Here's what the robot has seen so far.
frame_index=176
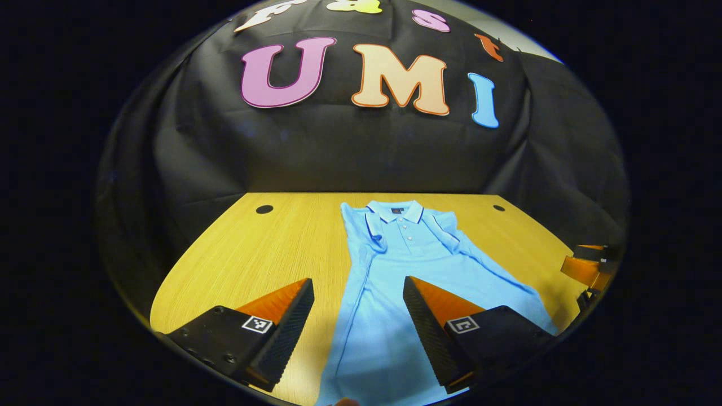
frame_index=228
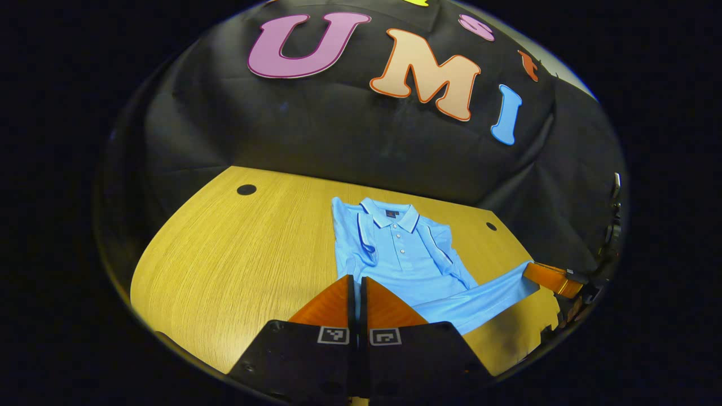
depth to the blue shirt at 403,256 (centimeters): 33.8
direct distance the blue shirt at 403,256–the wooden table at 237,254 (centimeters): 30.6
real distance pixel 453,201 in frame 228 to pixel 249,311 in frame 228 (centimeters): 70.3
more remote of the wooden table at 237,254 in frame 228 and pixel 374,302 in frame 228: wooden table at 237,254 in frame 228
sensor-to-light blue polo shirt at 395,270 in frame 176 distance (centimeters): 29.1
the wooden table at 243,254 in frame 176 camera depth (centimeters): 28.8
